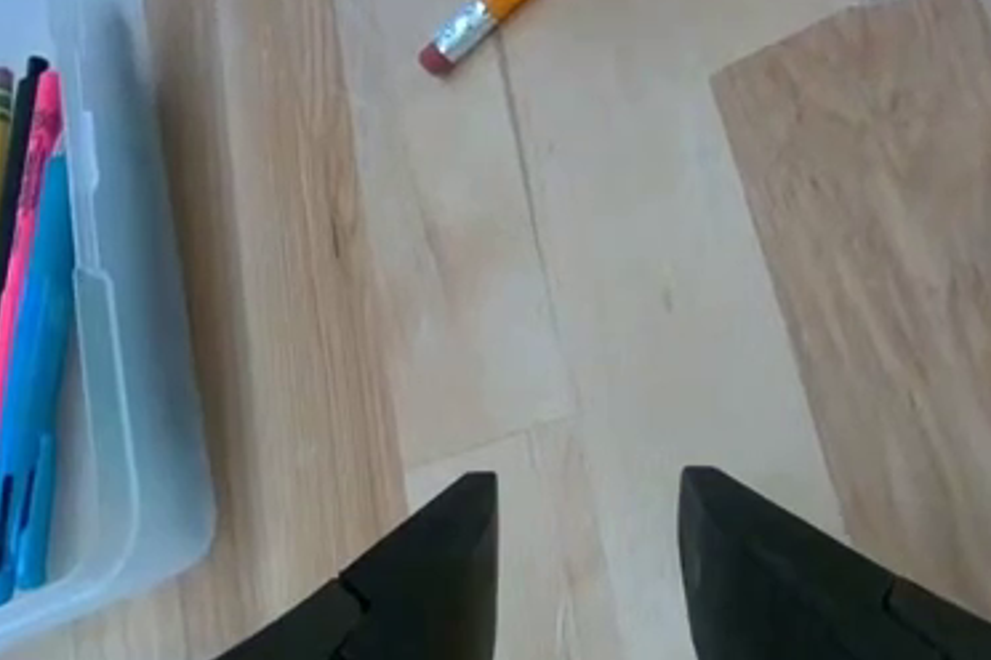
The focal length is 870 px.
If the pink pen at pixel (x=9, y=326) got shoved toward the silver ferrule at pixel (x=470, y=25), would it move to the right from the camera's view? yes
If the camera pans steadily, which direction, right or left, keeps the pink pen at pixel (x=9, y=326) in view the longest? left
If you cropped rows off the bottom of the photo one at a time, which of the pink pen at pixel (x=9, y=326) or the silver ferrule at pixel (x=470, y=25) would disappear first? the pink pen
